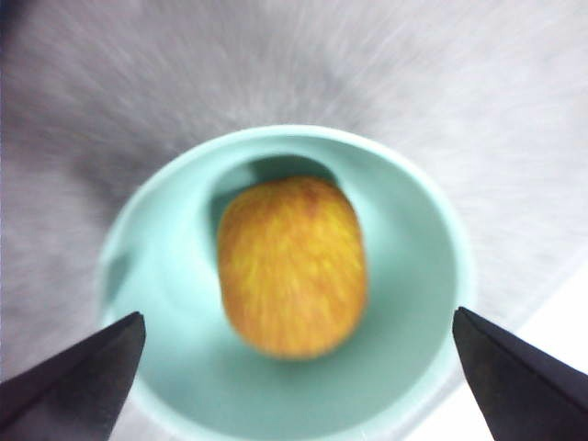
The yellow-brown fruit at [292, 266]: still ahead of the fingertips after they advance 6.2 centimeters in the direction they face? no
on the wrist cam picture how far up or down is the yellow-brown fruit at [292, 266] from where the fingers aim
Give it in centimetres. up 0.5 centimeters
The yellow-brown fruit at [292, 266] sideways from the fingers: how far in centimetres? left 0.4 centimeters
